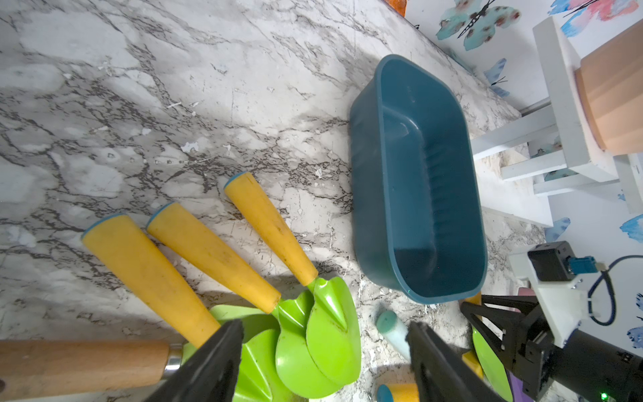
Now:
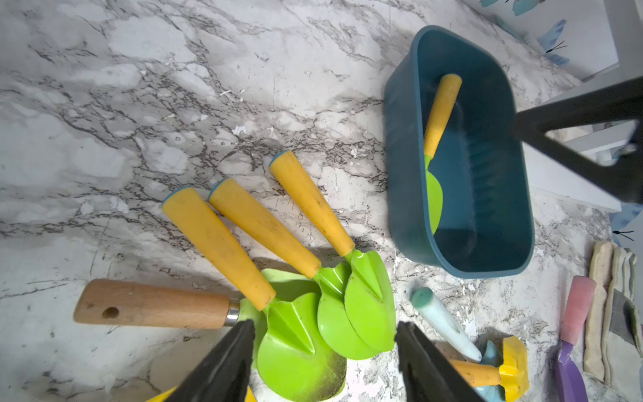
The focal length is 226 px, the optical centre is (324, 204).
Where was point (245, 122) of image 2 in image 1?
[197, 139]
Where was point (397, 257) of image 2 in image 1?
[362, 281]
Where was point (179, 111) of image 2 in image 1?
[113, 123]
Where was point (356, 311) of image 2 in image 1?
[318, 344]
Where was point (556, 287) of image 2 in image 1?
hidden
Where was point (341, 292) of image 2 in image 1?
[302, 326]
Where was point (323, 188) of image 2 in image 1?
[285, 211]
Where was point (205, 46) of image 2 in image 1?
[151, 52]
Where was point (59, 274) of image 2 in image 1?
out of view
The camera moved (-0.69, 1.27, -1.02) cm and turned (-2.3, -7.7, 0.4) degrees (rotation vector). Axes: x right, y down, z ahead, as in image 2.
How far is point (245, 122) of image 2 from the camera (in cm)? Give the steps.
In image 1: (197, 139)
Lens distortion: small
Without the rotation = (197, 139) rotated by (2.3, 7.7, -0.4) degrees = (233, 134)
Shift in x = 233 − 245 = -12 px
Pixels from centre = 233 − 324 = -91 px
Depth = (focal length × move right − pixels from centre × move ahead) / shift = (226 × (-0.69) − (-91) × (-1.02)) / (-12) = (-155.94 − 92.82) / (-12) = -248.76 / (-12) = 20.7 cm
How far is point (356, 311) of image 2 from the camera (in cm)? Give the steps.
In image 1: (318, 344)
Lens distortion: small, but non-square pixels can throw off triangulation
Depth ≈ 19.3 cm
